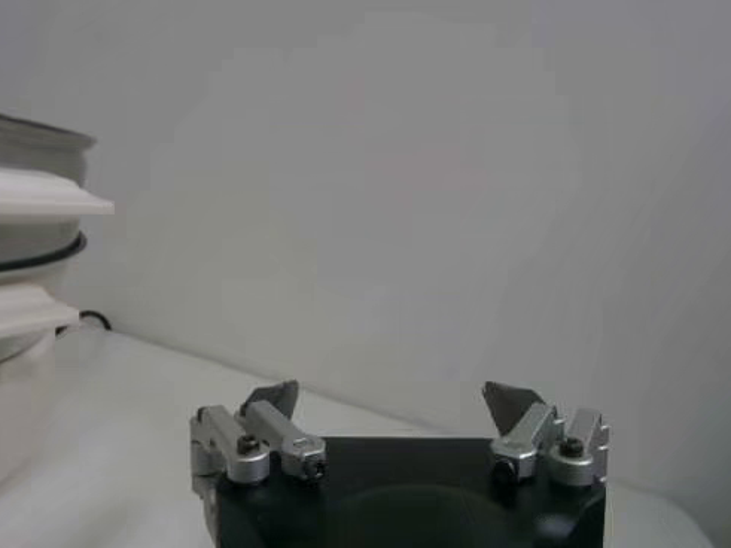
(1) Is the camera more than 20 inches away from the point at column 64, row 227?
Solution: No.
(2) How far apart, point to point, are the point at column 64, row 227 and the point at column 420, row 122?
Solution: 13.0 inches.
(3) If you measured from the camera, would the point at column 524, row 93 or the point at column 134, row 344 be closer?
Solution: The point at column 524, row 93.
